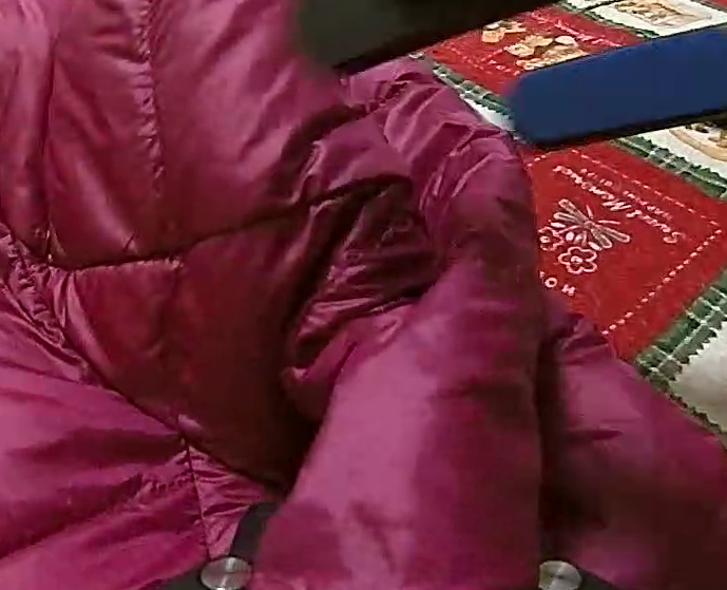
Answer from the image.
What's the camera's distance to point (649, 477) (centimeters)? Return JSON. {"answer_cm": 10.5}
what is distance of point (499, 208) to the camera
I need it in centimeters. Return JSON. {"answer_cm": 11.4}
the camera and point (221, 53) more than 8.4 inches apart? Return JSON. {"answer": false}
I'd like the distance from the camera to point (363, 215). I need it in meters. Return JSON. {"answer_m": 0.103}
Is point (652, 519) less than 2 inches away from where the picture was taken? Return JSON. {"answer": false}
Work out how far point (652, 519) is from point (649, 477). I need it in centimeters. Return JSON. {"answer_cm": 0.8}
